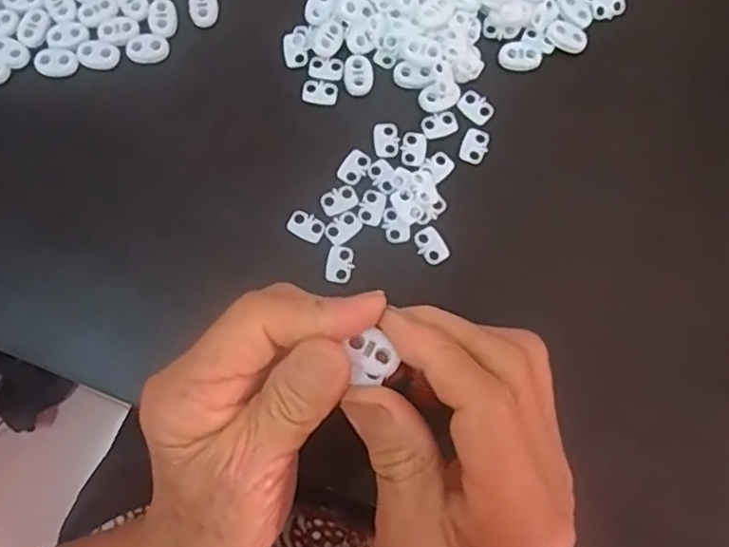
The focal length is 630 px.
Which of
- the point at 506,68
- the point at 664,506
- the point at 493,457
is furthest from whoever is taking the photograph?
the point at 506,68

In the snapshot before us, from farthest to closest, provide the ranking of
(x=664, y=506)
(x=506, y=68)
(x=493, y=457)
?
(x=506, y=68) > (x=664, y=506) > (x=493, y=457)

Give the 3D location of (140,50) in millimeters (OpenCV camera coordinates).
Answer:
(-122, -121, 332)

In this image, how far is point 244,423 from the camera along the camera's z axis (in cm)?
20.9

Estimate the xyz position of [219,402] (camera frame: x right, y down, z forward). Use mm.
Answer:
(-48, 42, 205)

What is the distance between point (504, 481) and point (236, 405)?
88 millimetres

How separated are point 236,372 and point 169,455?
0.04m

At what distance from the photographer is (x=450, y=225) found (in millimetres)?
327

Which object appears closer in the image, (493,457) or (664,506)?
(493,457)

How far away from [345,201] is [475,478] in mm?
168

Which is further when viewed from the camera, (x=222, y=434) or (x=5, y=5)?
(x=5, y=5)

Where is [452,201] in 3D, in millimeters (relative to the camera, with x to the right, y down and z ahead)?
(45, -37, 329)

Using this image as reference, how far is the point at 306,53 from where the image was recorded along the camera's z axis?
0.34 meters

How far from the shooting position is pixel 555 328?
324 mm

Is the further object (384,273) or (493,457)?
(384,273)

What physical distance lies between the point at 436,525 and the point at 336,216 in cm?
16.6

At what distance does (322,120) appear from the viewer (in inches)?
13.18

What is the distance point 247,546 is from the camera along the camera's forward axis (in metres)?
0.22

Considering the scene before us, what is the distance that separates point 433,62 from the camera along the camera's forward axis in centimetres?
33.3

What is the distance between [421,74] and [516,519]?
0.755 feet

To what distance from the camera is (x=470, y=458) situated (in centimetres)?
19.7

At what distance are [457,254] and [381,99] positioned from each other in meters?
0.09

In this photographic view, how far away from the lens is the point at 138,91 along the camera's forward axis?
33.3 centimetres
